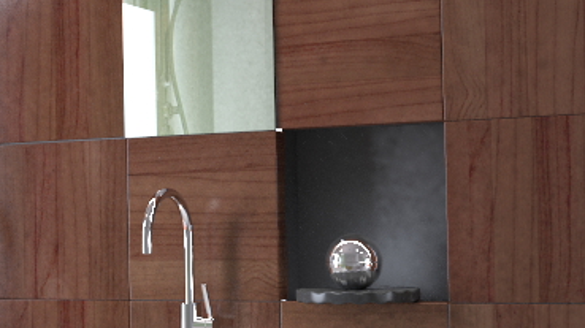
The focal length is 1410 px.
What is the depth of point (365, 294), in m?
2.525
